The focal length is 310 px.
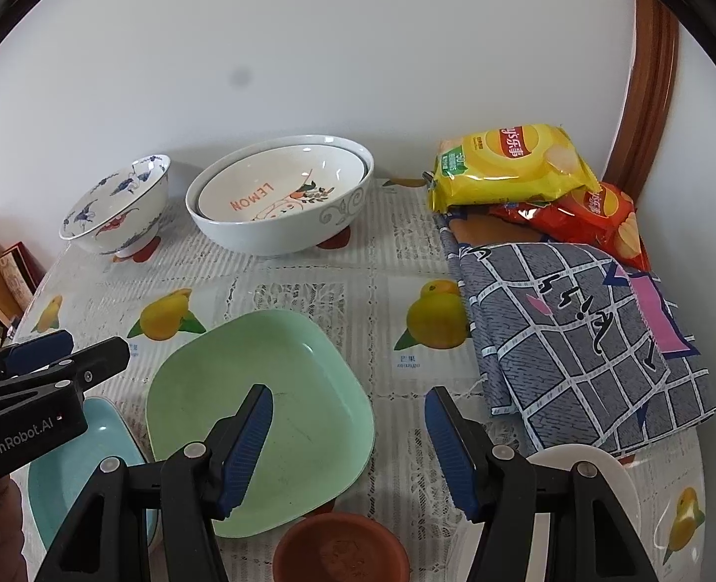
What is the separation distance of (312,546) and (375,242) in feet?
0.87

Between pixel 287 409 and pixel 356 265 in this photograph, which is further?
pixel 356 265

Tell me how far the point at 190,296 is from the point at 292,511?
20.8 centimetres

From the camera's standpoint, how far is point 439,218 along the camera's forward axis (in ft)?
1.07

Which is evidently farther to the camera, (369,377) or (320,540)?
(369,377)

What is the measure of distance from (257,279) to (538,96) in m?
0.43

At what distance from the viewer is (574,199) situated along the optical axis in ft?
0.89

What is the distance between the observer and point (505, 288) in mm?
199

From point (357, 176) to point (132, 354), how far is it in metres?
0.28

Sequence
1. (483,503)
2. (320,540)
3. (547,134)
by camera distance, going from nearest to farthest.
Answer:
1. (483,503)
2. (320,540)
3. (547,134)

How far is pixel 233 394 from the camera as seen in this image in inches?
8.00

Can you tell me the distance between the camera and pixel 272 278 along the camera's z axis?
0.873ft

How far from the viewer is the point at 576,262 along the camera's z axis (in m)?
0.22

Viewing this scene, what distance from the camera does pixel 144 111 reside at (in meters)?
0.30

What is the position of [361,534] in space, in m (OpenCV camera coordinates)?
(0.003, 0.127, 0.124)

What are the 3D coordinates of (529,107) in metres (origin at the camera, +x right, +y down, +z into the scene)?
(0.241, -0.262, 0.324)

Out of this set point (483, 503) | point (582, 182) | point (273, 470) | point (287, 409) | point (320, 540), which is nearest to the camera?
point (483, 503)

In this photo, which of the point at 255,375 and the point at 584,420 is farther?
the point at 255,375

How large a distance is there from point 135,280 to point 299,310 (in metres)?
0.21

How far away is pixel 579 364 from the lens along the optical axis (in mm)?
169

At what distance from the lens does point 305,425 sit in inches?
7.40

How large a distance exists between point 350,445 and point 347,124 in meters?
0.36

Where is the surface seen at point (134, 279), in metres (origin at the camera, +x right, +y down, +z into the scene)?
(-0.259, -0.018, 0.288)
